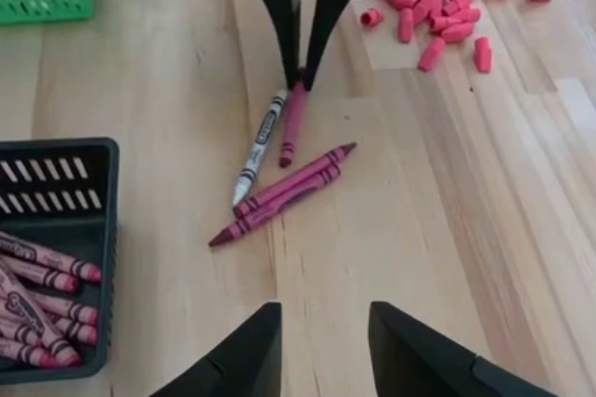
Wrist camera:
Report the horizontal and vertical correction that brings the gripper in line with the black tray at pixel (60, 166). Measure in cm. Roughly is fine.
Left: 12cm, up: 1cm.
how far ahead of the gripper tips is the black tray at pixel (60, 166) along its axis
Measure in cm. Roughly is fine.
12cm.
